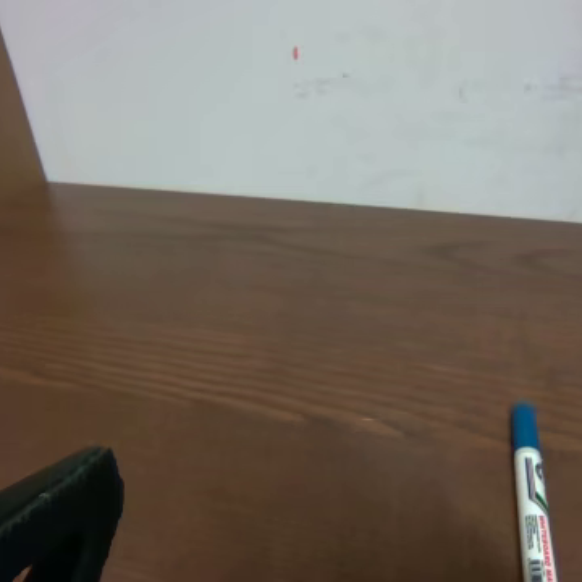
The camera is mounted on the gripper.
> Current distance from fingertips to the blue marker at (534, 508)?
203 millimeters
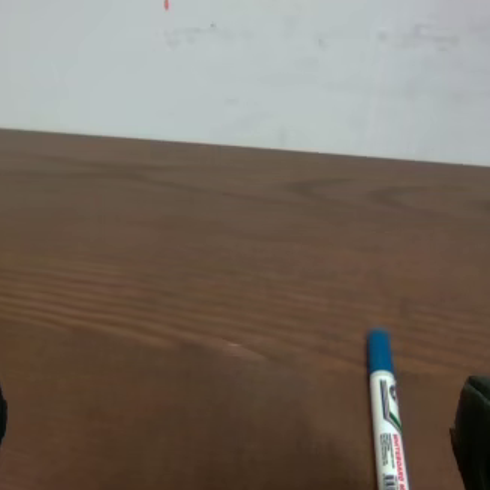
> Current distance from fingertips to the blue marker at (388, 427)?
203 millimeters
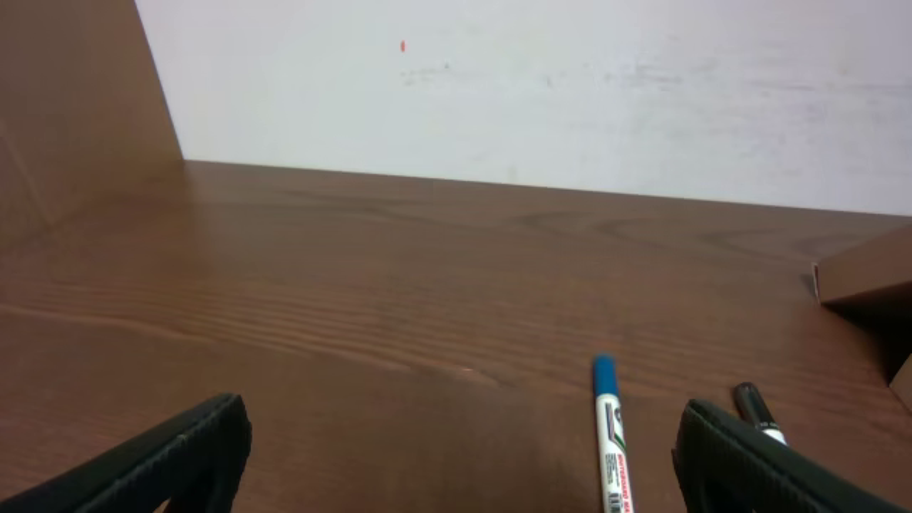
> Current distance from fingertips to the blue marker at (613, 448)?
203 millimeters
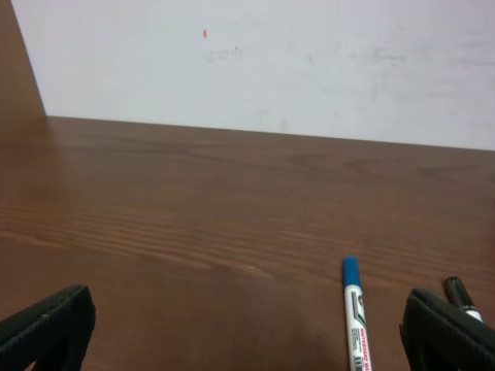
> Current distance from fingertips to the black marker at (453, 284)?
288 millimeters
